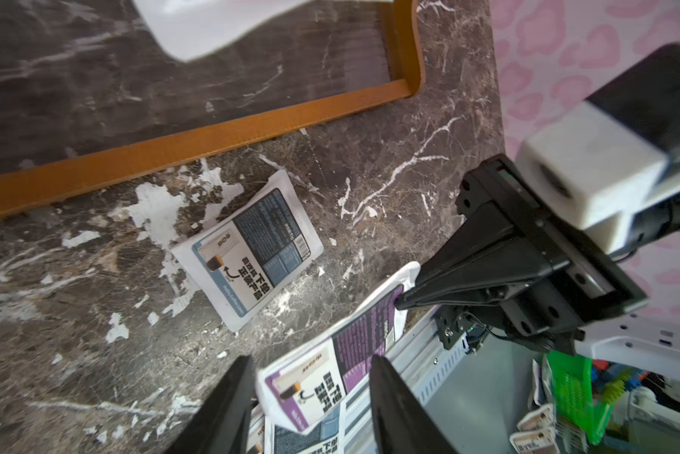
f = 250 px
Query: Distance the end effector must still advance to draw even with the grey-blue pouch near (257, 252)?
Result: roughly 5.7 inches
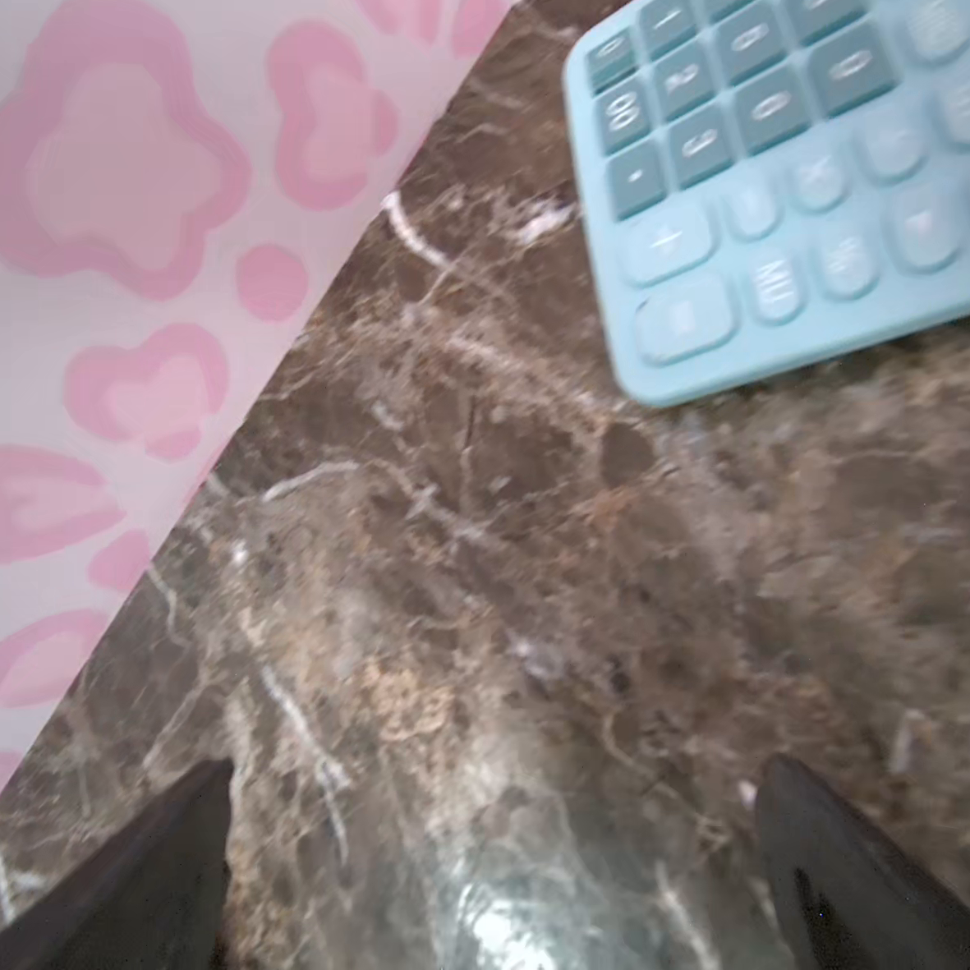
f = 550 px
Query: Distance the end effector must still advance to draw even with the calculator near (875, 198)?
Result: roughly 2.7 inches
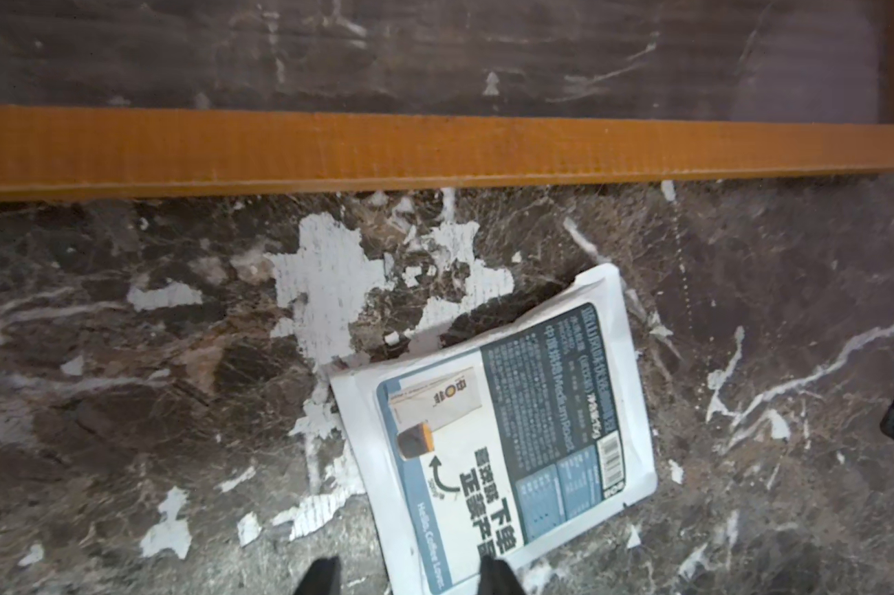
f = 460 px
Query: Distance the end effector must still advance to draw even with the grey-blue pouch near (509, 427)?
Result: roughly 3.1 inches
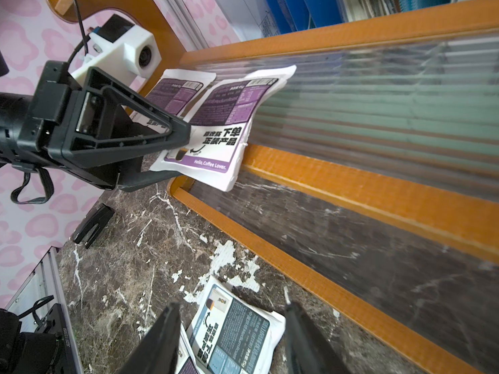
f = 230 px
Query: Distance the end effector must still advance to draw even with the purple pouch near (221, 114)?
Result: roughly 5.5 inches
